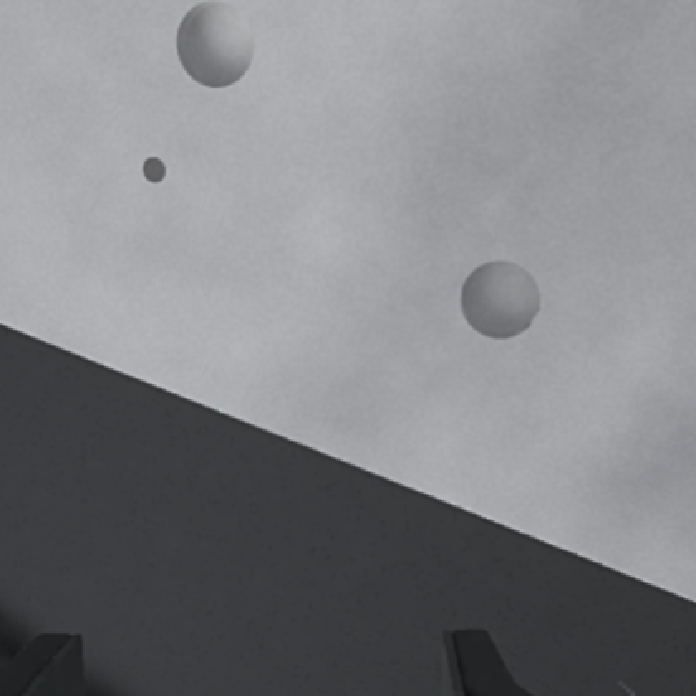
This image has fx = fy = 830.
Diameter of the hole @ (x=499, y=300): 14 millimetres
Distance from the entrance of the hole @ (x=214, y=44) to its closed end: 4 millimetres
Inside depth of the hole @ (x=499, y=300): 4 millimetres
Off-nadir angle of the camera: 21°
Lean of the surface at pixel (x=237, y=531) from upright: 90°
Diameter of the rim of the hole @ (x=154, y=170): 5 millimetres
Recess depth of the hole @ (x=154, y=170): 3 millimetres
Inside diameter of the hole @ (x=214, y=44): 15 millimetres
